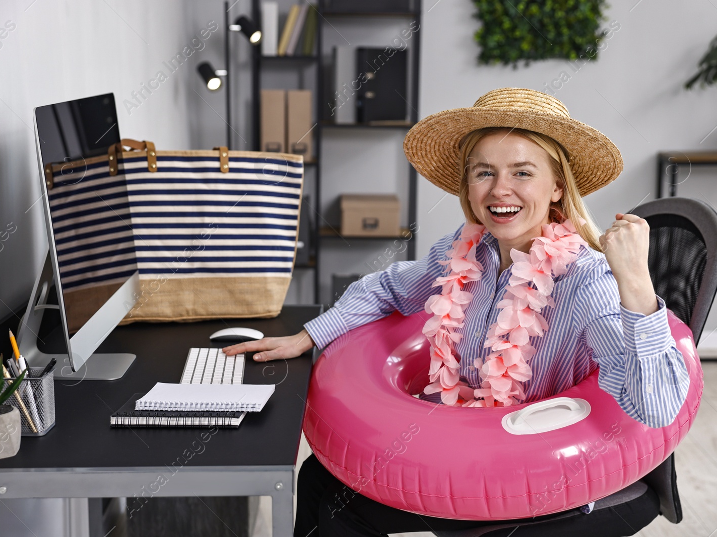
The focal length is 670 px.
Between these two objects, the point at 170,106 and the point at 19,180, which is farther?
the point at 170,106

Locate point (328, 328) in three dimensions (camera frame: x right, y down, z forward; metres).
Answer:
(-0.07, 0.14, 1.62)

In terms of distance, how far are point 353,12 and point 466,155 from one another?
2.22 m

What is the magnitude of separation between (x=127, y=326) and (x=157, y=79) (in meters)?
1.49

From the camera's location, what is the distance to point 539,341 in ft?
4.58

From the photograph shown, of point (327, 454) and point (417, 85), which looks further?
point (417, 85)

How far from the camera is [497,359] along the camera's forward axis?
142 centimetres

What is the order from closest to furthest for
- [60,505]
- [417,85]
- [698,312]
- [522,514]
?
[522,514] → [698,312] → [60,505] → [417,85]

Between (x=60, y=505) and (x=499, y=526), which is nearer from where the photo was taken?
(x=499, y=526)

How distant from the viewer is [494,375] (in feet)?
4.59

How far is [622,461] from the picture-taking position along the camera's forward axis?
1.14 m

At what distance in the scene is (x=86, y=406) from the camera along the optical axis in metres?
1.23

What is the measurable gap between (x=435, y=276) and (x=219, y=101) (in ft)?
7.98

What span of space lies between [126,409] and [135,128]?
1.55 m

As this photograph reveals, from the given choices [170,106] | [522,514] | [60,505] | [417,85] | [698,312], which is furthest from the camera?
[417,85]

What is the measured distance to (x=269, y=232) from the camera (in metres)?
1.81

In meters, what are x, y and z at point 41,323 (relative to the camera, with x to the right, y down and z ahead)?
(-0.67, 0.12, 1.44)

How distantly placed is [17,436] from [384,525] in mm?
683

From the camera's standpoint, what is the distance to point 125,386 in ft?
4.40

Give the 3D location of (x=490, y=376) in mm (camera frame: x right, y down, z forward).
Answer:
(275, 226, 1402)

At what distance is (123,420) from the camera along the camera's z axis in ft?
3.73

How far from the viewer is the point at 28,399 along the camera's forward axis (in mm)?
1083

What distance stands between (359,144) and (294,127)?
460 mm
